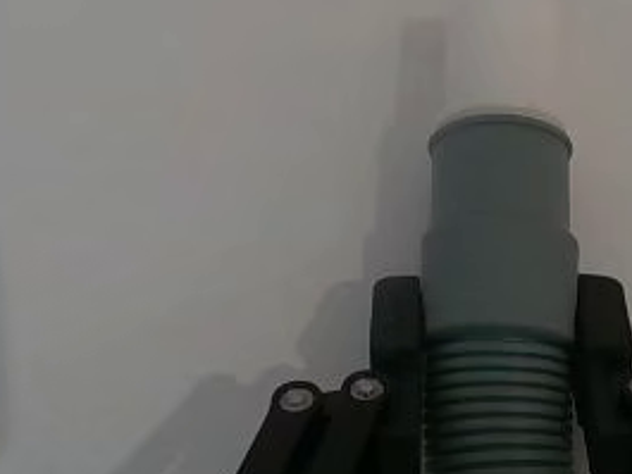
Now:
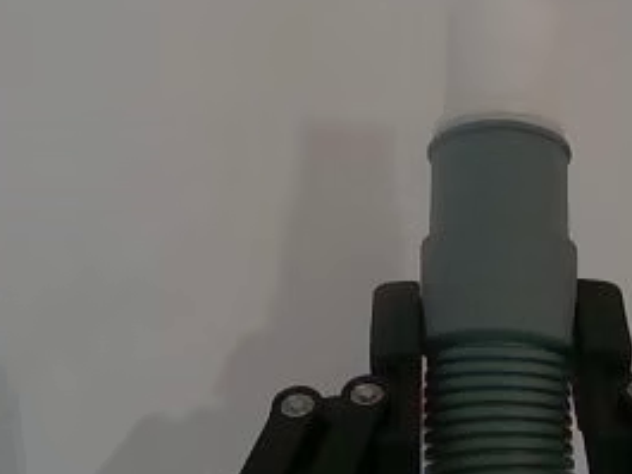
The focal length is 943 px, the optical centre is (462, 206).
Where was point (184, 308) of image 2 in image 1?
[170, 128]
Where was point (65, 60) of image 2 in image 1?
out of view
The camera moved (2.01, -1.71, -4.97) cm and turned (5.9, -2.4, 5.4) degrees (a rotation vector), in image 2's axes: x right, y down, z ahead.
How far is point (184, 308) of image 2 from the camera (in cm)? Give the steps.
In image 1: (170, 128)
Lens distortion: small
Corrected for the turn = (170, 128) rotated by (-5.9, 2.4, -5.4) degrees = (212, 251)
Parallax in y = 251 - 308 = -57 px
Pixels from centre = 251 - 206 = 45 px
Depth = (focal length * move down - pixels from centre * move ahead) / parallax = (943 * (-1.71) - 45 * (-4.97)) / (-57) = (-1612.53 - (-223.65)) / (-57) = -1388.88 / (-57) = 24.4 cm
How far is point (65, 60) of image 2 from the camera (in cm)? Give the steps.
In image 1: out of view, so can't triangulate
Estimated depth: about 27.5 cm
